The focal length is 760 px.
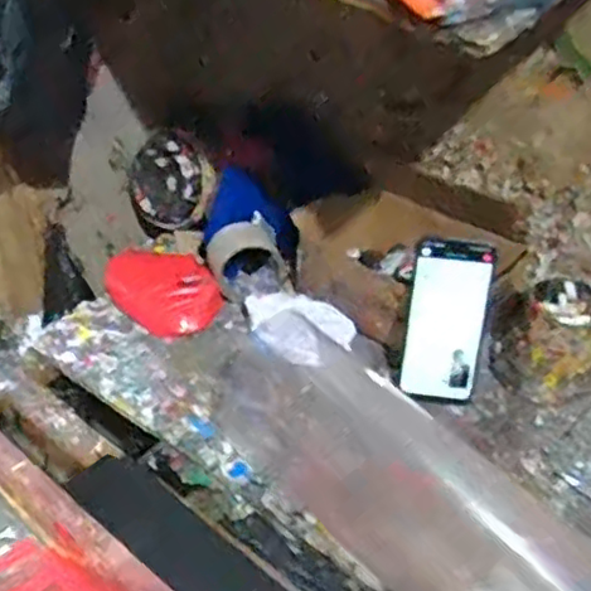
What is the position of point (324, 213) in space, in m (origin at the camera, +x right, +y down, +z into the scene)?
(0.036, -0.102, 1.011)

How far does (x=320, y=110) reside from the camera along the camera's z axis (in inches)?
37.16

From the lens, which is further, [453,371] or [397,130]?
[397,130]

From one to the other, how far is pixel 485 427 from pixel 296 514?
0.703ft

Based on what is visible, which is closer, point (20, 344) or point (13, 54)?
point (13, 54)

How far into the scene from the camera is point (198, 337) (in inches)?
34.08

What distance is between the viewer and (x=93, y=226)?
3.340 feet

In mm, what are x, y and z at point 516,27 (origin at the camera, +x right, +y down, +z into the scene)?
(133, -160, 495)

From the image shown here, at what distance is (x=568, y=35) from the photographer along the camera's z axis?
0.743 metres

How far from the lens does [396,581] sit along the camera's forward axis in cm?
63.8

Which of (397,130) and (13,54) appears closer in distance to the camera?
(13,54)

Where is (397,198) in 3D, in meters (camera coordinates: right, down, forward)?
(0.120, -0.111, 0.938)

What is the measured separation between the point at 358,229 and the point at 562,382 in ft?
1.101

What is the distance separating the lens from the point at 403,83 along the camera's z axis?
0.865 m

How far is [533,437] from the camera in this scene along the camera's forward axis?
0.738 metres

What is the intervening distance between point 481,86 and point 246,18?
29.4cm

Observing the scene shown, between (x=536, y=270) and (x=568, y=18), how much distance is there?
25.3 centimetres

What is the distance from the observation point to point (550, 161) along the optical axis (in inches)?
31.76

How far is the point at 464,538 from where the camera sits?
584 millimetres

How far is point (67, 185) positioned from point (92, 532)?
0.524 meters

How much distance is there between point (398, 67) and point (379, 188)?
0.144 metres
